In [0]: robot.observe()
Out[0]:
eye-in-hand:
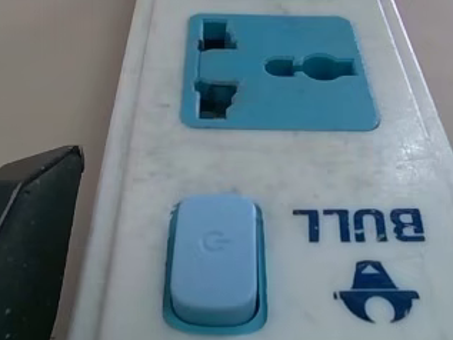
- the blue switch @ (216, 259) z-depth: 7.2 cm
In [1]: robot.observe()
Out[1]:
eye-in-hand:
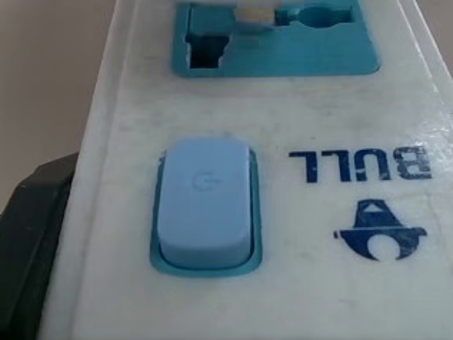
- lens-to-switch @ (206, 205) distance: 6.8 cm
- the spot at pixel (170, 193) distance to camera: 6.9 cm
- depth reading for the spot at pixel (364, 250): 6.7 cm
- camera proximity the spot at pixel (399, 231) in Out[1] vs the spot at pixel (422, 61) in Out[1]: the spot at pixel (399, 231) in Out[1]
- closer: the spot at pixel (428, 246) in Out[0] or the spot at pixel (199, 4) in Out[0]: the spot at pixel (428, 246) in Out[0]
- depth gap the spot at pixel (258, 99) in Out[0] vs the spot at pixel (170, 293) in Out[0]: 2.6 cm
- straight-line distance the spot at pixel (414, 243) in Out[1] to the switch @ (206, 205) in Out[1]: 2.5 cm
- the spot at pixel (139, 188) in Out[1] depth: 7.3 cm
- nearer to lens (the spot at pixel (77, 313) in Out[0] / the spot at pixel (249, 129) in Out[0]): the spot at pixel (77, 313) in Out[0]
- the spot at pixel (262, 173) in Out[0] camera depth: 8.6 cm
